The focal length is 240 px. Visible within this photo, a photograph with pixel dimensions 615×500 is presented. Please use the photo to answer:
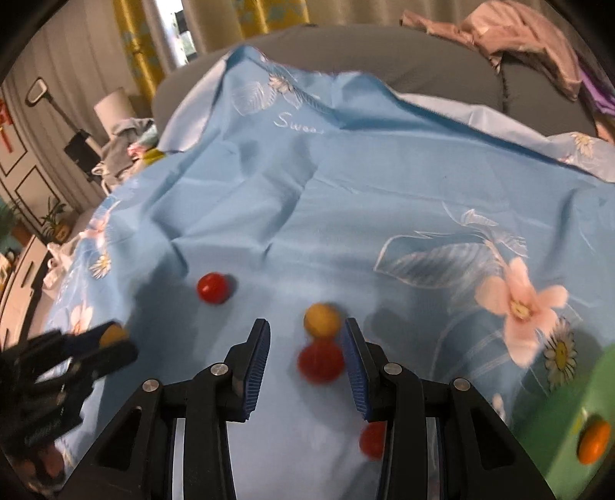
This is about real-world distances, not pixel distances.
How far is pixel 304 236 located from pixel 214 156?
0.874 ft

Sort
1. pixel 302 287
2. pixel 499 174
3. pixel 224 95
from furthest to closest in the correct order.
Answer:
pixel 224 95 → pixel 499 174 → pixel 302 287

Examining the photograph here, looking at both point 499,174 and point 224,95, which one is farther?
point 224,95

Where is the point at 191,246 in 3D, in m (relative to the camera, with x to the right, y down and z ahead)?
(-0.108, -0.016, 0.206)

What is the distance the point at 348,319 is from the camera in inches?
4.55

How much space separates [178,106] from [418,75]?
0.485m

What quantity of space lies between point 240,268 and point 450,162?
0.966 feet

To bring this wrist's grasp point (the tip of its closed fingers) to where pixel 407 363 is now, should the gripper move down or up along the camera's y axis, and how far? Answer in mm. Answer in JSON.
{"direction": "down", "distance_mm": 30}

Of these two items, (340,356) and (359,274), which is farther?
(359,274)

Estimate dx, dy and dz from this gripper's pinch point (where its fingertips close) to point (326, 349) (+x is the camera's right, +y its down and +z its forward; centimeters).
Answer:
(1.1, 1.6, 1.0)

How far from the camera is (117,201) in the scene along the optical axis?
0.327 meters

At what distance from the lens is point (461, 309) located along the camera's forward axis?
0.134m

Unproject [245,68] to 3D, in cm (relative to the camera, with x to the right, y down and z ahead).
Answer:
(-10.9, -35.2, 30.8)

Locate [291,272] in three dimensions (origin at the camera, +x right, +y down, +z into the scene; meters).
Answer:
(-0.012, 0.007, 0.186)

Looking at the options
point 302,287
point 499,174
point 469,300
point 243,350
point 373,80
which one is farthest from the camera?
point 373,80

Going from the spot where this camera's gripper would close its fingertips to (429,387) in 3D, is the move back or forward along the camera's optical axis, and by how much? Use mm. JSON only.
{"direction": "back", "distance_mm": 60}

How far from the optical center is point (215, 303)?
0.189 metres

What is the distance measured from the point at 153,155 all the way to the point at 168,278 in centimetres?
49.9

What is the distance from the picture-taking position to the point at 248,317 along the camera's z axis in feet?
0.604

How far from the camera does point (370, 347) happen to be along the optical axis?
0.093m

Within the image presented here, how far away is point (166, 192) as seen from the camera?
1.033ft

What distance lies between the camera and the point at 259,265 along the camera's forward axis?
19.2 cm

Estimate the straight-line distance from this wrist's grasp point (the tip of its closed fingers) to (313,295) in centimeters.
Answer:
5.4

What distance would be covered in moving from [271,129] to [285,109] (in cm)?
4.9

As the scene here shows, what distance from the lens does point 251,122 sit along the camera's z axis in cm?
34.7

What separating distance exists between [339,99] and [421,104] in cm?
12.8
